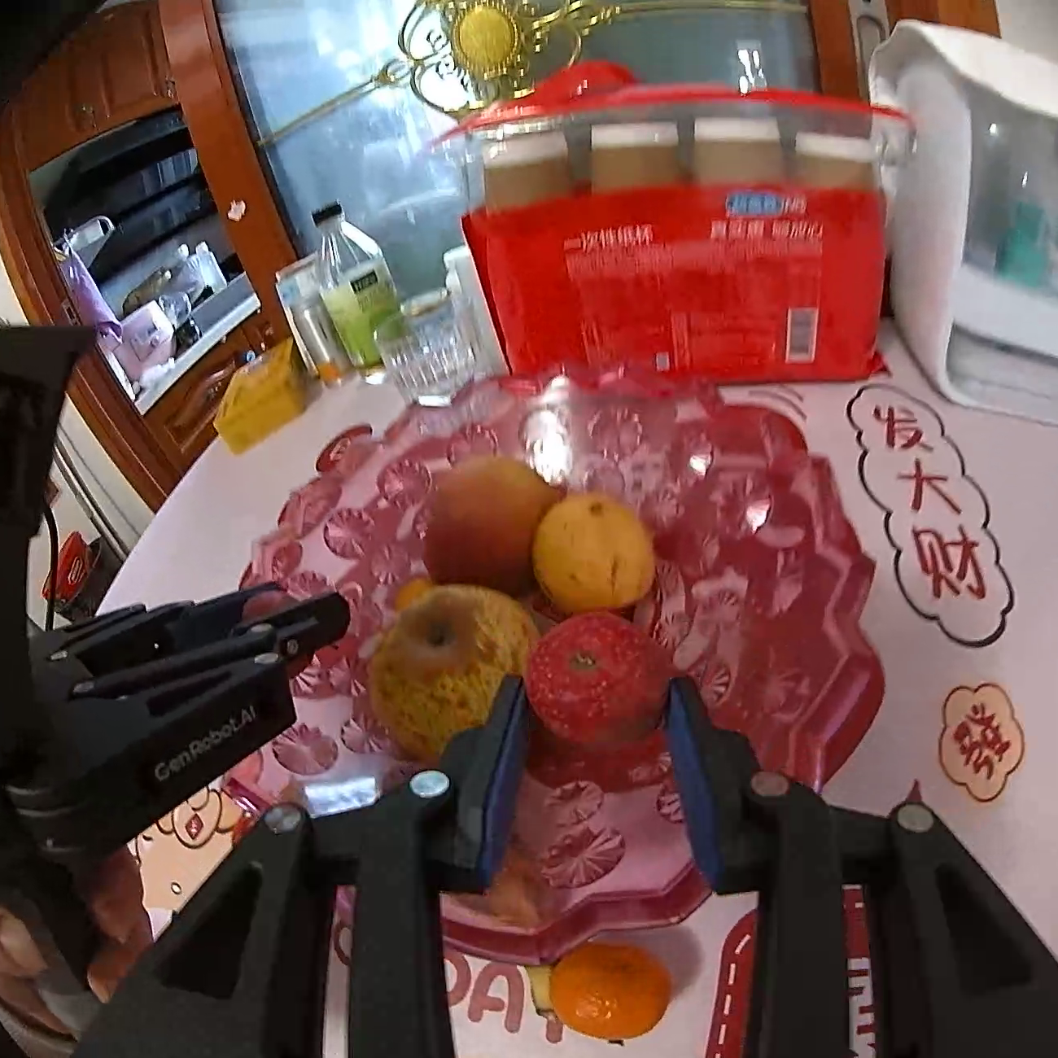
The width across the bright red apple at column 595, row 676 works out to 3.2 cm.
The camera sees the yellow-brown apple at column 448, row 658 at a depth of 16.1 cm.
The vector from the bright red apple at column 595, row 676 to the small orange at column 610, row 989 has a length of 10.6 cm.
